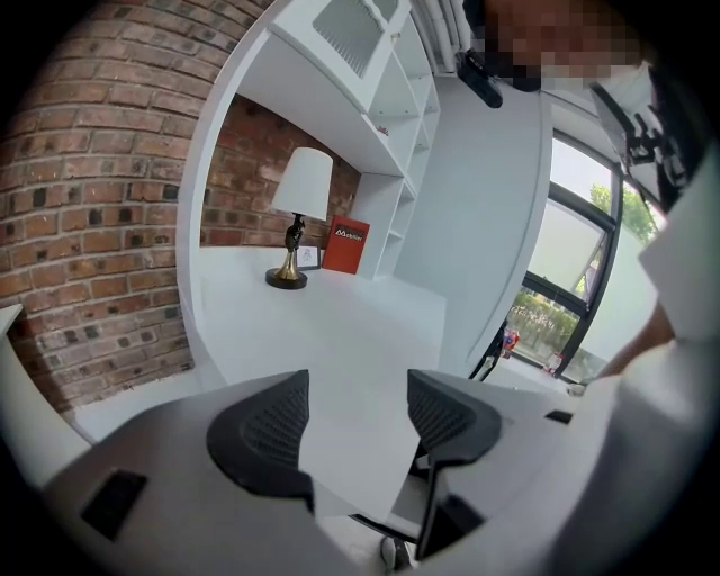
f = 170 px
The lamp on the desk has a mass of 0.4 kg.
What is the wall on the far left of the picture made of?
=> Red-brown bricks.
How far back from the lens is the red box at (348,245) in mm?
=> About 784 mm.
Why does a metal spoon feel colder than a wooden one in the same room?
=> Metal conducts heat away from your hand faster than wood does.
Tell me the distance between the red box at (348,245) and the spot at (296,161). Measure in mm.
=> About 456 mm.
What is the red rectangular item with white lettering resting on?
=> The white desk.
How far does the spot at (434,198) lie from the point of view of this shot in mm?
=> Close to 1115 mm.
Is the spot at (485,227) at less than 500 mm from the camera? Return a boolean.
=> False
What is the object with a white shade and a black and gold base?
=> It is a table lamp.
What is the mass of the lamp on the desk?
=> 0.4 kg.
